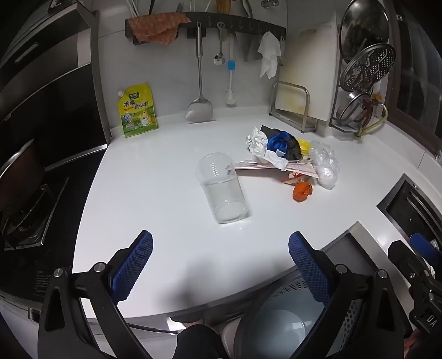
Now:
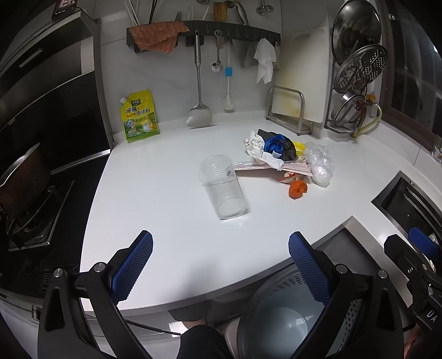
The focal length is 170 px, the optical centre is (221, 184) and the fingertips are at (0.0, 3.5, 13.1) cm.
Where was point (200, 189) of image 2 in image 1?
[197, 189]
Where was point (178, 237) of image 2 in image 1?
[175, 240]
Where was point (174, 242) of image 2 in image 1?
[171, 245]
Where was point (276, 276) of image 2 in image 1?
[278, 282]
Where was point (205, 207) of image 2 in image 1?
[203, 209]
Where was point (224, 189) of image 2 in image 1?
[223, 190]
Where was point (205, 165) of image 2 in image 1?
[203, 163]
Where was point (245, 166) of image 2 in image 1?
[246, 165]
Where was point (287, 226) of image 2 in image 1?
[290, 230]
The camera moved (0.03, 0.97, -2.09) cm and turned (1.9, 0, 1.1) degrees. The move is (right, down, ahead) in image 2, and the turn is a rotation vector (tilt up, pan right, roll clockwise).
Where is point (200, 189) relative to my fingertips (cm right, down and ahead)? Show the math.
In image 1: (197, 189)
Lens distortion: small
Corrected for the turn = (197, 189) rotated by (-1.9, 0, -1.1) degrees = (197, 195)
Shift in y = 195 - 189 = 6 px, too small to triangulate
Estimated depth ≈ 32.7 cm
Right of the camera = (x - centre x) * depth / focal length = (200 - 221) * 32.7 / 170 = -4.0 cm
Down from the camera = (y - centre y) * depth / focal length = (189 - 184) * 32.7 / 170 = 1.0 cm
Offset = (right, down, depth) - fingertips = (-4.0, 1.0, 32.7) - (0.0, 3.5, 13.1) = (-4.0, -2.5, 19.6) cm
Would the fingertips close on that exact spot? no
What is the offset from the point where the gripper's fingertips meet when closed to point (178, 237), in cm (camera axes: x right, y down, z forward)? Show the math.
In image 1: (175, 240)
Lens distortion: too large to triangulate
Estimated depth ≈ 23.7 cm
Right of the camera ≈ -6.3 cm
Down from the camera ≈ 7.7 cm
Offset = (right, down, depth) - fingertips = (-6.3, 7.7, 23.7) - (0.0, 3.5, 13.1) = (-6.3, 4.2, 10.6) cm
Would the fingertips close on that exact spot? no
